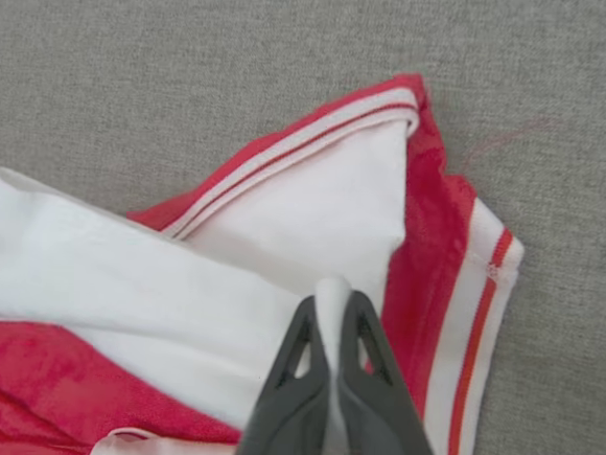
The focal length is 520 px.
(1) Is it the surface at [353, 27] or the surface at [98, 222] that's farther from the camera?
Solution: the surface at [353, 27]
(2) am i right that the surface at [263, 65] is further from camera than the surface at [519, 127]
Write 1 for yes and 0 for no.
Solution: 1
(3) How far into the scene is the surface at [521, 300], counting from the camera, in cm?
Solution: 15 cm
